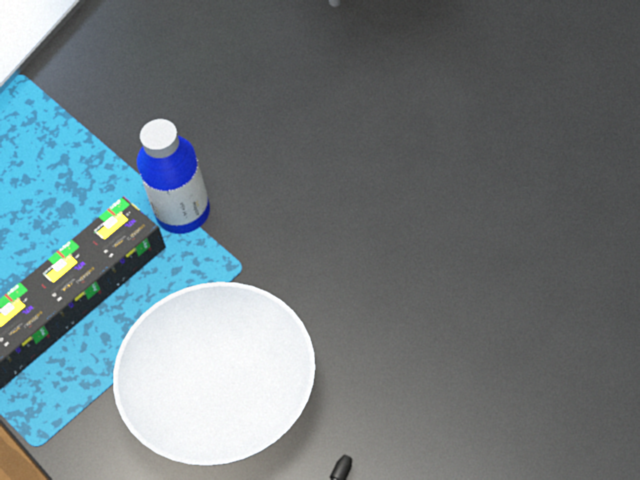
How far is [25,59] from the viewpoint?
1.43m

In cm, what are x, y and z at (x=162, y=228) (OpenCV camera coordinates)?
(-13.9, -1.0, 132.9)

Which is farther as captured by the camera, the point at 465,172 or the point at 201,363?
the point at 465,172

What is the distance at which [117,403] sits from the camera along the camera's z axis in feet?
3.90

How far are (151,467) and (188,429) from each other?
42 mm

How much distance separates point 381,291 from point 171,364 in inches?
7.40

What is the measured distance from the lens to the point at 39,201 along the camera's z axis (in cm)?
135.7

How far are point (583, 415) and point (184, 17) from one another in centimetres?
55.7

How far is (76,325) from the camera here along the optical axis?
1285 millimetres

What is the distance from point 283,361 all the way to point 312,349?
4.5 cm

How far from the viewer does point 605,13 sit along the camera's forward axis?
1.41 meters

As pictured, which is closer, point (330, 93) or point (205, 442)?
point (205, 442)

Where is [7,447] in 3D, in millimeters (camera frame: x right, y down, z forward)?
(-476, 316, 2285)

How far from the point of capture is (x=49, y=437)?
1.23 meters

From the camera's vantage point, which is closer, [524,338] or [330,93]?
[524,338]

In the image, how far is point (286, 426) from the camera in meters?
1.16

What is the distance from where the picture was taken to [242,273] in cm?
129.9

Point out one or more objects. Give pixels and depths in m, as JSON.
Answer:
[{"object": "bowl", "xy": [214, 373], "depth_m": 1.246}]
